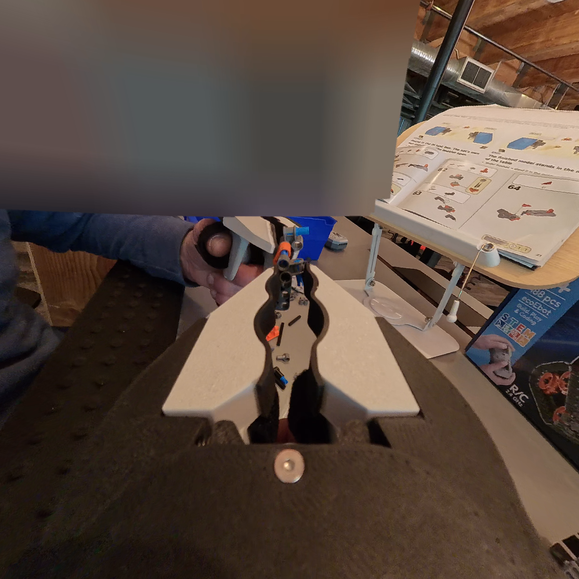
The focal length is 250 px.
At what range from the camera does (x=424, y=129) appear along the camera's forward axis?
453mm

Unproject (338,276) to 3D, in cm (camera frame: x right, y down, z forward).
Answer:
(11.0, -2.9, 56.0)

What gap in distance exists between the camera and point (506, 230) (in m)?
0.294

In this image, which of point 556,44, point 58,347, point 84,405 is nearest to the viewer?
point 84,405

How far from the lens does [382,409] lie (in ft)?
0.207

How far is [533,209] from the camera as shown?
29.5 cm

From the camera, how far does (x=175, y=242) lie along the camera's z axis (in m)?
0.308

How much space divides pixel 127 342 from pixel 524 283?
0.420 meters

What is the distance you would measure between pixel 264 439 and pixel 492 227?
346mm

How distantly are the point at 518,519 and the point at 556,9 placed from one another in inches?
244.45

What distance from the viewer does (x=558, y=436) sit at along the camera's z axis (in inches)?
11.11

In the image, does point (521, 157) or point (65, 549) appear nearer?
point (65, 549)

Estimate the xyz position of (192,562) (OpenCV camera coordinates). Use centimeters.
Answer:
(-1.5, 4.2, 3.8)

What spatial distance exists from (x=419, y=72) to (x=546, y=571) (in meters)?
6.032

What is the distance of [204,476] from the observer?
48 millimetres

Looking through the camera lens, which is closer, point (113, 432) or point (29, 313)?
point (113, 432)

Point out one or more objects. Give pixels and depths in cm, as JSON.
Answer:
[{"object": "stand", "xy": [424, 225], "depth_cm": 33.5}]

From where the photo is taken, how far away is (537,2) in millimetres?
2997
